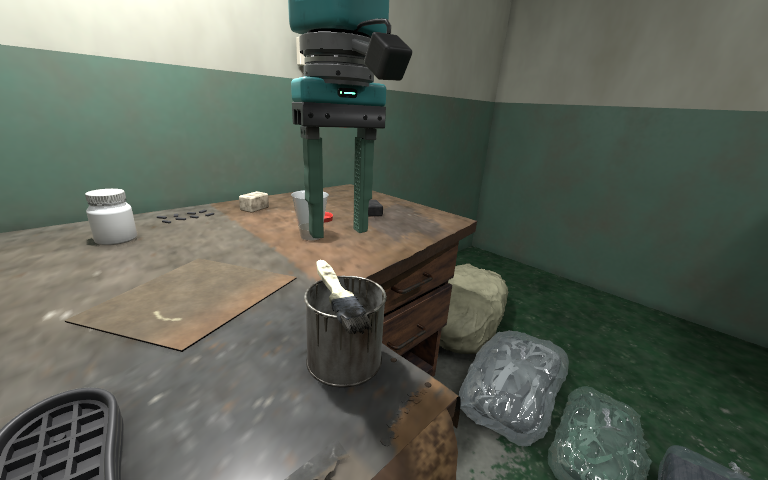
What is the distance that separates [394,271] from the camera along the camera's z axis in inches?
27.18

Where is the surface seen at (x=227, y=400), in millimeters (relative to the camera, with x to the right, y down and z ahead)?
(-160, 164, 345)

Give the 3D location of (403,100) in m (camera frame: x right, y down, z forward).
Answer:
(0.085, -0.605, 1.467)

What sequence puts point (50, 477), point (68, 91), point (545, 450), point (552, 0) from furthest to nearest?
1. point (552, 0)
2. point (545, 450)
3. point (68, 91)
4. point (50, 477)

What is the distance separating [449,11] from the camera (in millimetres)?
1510

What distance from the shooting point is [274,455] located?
0.294m

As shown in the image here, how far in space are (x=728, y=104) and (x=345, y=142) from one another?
153.5 cm

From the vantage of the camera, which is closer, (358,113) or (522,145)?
(358,113)

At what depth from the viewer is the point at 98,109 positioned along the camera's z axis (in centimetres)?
78.3

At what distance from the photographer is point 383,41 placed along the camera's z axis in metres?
0.232

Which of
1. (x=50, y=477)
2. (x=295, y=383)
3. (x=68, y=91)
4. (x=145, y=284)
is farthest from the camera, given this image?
(x=68, y=91)

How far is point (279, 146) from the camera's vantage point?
1.125 m

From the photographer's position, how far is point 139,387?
0.354m

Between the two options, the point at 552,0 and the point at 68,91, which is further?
the point at 552,0

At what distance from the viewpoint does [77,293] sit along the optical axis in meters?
0.511

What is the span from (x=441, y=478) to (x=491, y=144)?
203.8 cm

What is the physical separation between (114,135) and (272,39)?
0.509 meters

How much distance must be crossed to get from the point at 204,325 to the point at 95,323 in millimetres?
138

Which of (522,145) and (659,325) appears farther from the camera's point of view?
(522,145)

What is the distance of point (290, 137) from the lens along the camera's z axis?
1.143 meters

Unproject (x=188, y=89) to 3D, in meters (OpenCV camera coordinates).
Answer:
(-0.518, -0.399, 0.896)

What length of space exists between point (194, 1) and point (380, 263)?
2.692 ft

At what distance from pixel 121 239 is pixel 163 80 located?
1.434 ft
